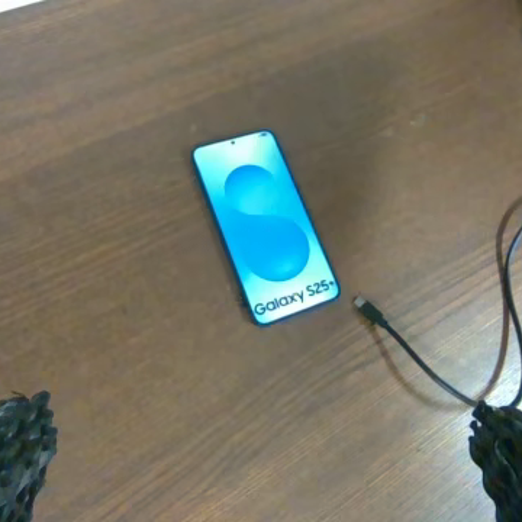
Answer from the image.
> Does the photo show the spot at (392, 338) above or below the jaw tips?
The spot at (392, 338) appears above the jaw tips in the photo.
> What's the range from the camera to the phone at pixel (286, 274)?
Estimated at 14.7 inches.
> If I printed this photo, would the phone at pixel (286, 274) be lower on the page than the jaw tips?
No.
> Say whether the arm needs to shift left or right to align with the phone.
Easy: right.
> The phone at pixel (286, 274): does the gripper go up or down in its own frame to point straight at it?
You'd move down.
